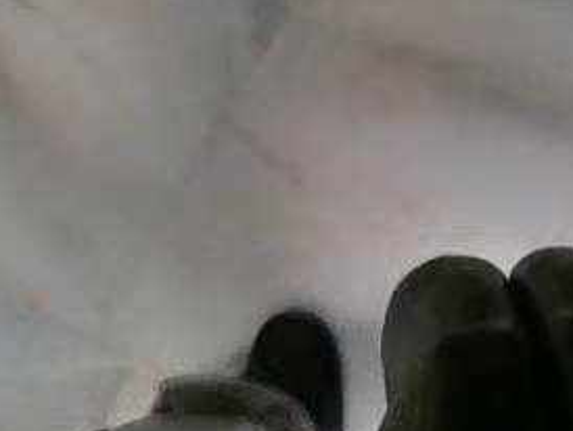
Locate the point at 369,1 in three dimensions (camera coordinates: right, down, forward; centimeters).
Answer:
(6.0, -15.4, 61.3)

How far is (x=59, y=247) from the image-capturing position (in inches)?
25.37

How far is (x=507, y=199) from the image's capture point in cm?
61.3

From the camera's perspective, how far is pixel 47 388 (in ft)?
2.15

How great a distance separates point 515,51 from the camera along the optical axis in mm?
597

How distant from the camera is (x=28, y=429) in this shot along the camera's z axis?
0.66 m

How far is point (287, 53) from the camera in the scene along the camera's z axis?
0.62m

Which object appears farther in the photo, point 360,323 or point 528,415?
point 360,323

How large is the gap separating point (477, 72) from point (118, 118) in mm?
262

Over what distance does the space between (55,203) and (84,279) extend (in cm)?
5.9

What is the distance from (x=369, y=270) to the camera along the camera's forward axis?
0.63m

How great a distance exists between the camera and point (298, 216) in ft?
2.06

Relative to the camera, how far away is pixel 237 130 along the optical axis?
0.63 metres

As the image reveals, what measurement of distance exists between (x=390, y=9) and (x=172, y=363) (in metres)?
0.30

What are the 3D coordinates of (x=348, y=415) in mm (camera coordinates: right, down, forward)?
(46, 147, 618)

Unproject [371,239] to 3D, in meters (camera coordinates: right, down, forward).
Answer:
(0.064, 0.018, 0.627)

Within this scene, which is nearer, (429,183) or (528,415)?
(528,415)

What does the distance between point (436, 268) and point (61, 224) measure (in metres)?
0.58

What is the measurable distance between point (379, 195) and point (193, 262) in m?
0.14

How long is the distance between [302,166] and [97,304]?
0.18 metres
